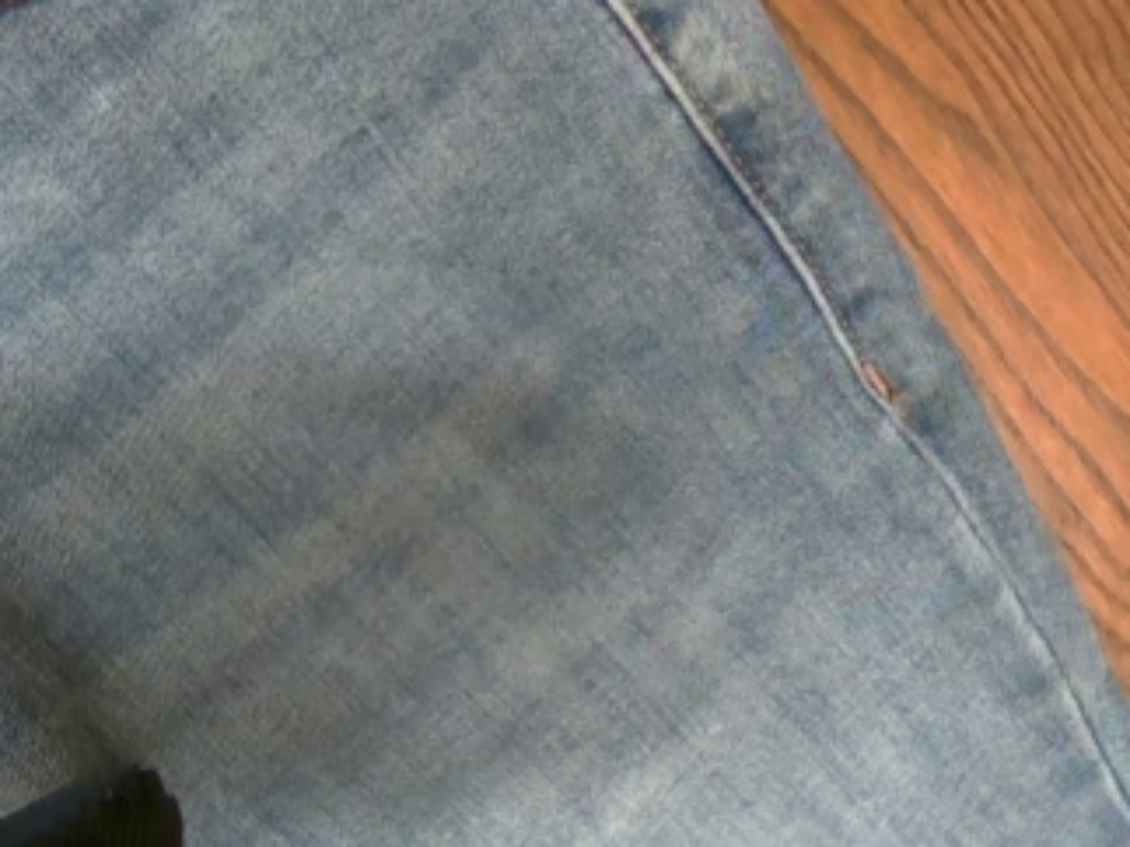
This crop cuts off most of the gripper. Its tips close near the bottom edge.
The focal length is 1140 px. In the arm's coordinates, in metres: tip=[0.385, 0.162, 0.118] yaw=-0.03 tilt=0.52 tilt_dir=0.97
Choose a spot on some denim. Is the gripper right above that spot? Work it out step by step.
Denim: pixel (288, 404)
Where the gripper would land: (530, 598)
Gap right in the picture: about -0.041 m
Gap up in the picture: about 0.034 m
Picture right, in the arm's axes = (cos(yaw), sin(yaw)) = (cos(-0.03), sin(-0.03)) = (1.000, -0.030)
Picture up, in the arm's axes = (-sin(yaw), cos(yaw)) = (0.030, 1.000)
Move = gap right * picture right + gap up * picture up = -0.041 * (1.000, -0.030) + 0.034 * (0.030, 1.000) = (-0.040, 0.035) m
Target = tip + move = (0.385, 0.162) + (-0.040, 0.035) = (0.345, 0.197) m
Distance to move = sqrt((-0.040)^2 + 0.035^2) = 0.053 m
Lined up (within 0.02 m)? 0.053 >= 0.02, so no
